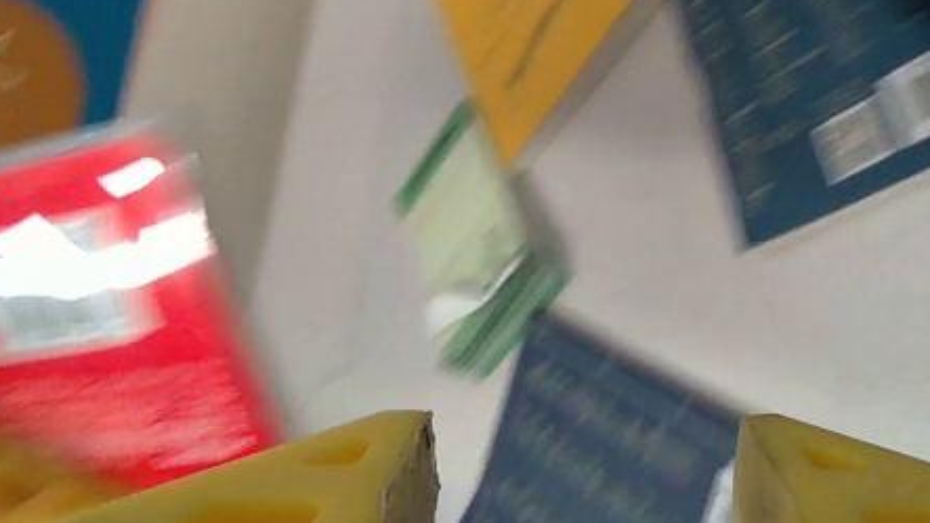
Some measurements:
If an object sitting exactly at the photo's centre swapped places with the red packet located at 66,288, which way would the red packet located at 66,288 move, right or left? right
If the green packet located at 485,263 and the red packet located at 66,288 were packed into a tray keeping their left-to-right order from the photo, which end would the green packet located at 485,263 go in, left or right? right
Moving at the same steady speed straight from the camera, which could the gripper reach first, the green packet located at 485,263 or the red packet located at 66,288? the red packet
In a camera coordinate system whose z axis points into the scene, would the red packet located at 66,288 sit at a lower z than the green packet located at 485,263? yes
